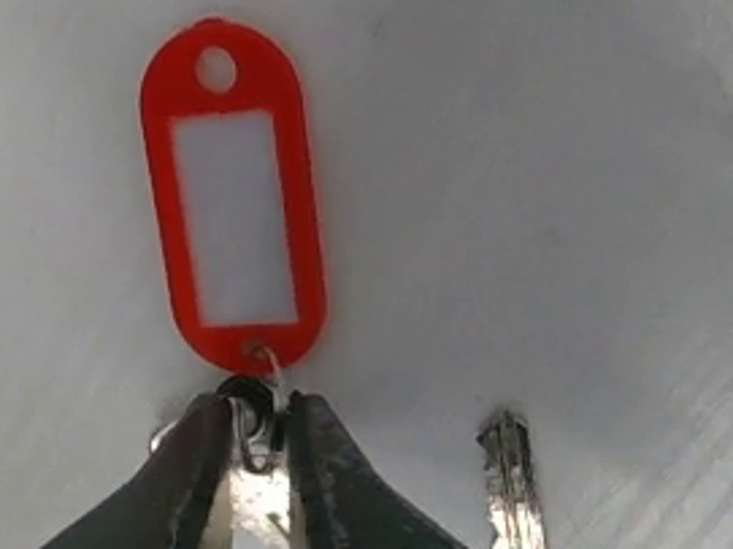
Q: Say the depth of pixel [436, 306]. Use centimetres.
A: 14.3 cm
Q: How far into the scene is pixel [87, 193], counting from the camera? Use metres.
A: 0.148 m
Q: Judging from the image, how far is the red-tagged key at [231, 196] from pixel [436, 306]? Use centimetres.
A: 3.1 cm
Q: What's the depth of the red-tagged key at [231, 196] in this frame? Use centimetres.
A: 14.4 cm
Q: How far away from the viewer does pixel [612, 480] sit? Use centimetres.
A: 14.6 cm
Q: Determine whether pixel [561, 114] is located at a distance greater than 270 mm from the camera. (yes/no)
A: no
